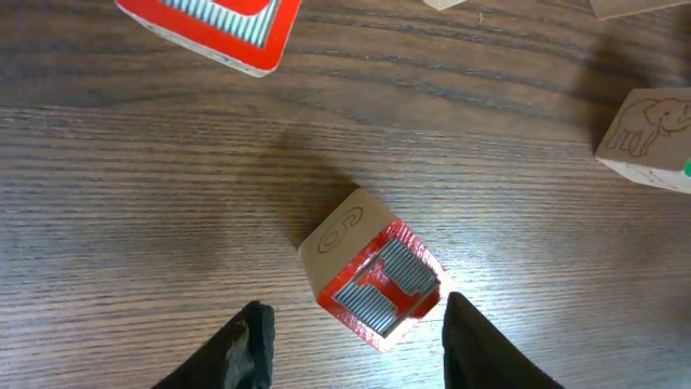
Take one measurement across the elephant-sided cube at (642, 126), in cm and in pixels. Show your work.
True span: about 3.8 cm
Endpoints: (642, 89), (642, 184)
Span in the image = 184 - 89 = 95 px
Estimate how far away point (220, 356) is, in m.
0.073
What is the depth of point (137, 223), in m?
0.100
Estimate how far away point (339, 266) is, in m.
0.090
